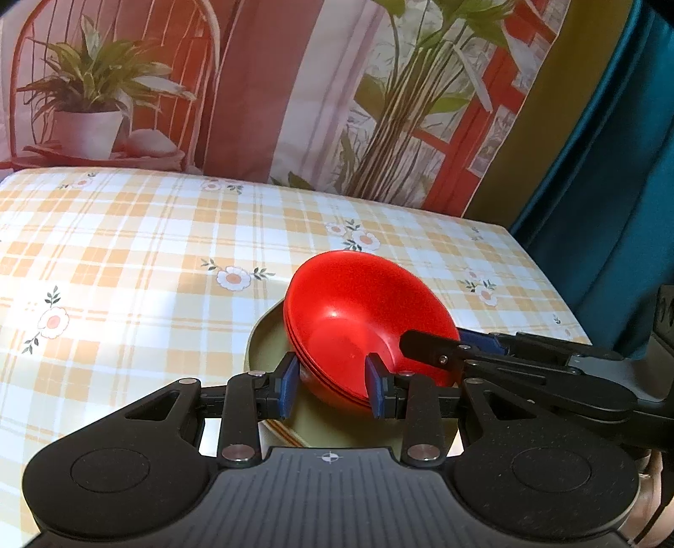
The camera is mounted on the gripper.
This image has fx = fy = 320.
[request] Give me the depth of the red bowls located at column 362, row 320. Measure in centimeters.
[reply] about 22.5 centimeters
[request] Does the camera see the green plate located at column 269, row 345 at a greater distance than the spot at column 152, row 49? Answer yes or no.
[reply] no
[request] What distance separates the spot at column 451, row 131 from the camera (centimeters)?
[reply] about 48.4 centimeters
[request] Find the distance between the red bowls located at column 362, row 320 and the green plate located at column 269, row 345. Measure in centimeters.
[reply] about 7.0 centimeters
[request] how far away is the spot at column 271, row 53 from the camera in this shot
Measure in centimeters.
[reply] about 35.8 centimeters
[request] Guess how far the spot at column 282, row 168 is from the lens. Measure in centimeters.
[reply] about 50.9 centimeters
